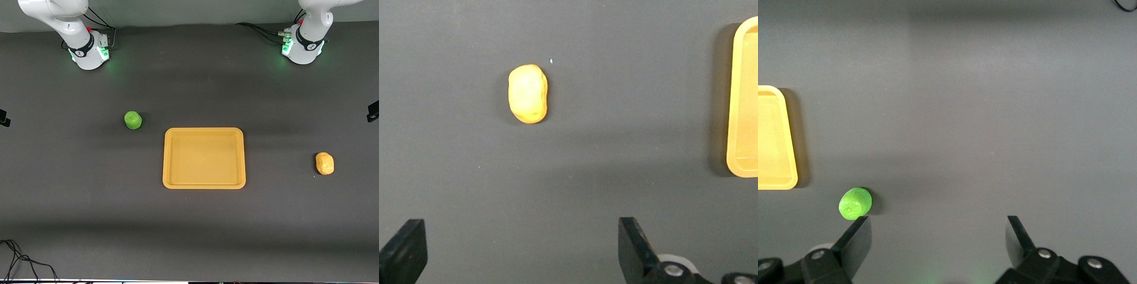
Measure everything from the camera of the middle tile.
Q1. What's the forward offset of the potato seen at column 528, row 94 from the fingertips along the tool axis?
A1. 343 millimeters

